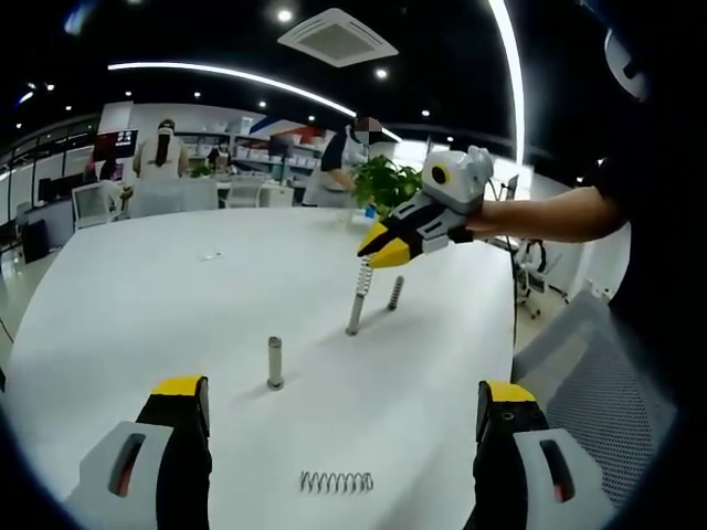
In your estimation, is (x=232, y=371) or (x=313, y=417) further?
(x=232, y=371)

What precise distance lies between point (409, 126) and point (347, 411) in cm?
558.1

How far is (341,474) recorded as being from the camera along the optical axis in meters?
0.127

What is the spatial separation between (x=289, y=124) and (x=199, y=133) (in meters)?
2.202

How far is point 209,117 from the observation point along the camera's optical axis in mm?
3384

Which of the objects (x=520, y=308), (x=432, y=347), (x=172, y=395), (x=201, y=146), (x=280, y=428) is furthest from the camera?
(x=201, y=146)

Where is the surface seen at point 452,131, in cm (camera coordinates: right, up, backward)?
(219.2, 302.3, -394.6)

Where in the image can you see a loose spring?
(337, 483)

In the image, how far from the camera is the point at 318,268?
1.641 feet

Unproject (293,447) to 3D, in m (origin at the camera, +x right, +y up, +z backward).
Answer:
(-0.044, -0.137, -0.143)

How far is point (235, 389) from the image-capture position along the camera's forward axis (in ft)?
0.599

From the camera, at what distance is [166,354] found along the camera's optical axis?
0.613 ft

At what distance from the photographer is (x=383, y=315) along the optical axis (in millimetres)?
365

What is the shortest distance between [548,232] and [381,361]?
0.306 metres

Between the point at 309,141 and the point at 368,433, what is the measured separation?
6.076 meters

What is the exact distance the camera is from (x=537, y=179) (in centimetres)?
335.2

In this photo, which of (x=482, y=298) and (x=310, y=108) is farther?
(x=310, y=108)

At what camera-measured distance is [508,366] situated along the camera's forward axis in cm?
27.3
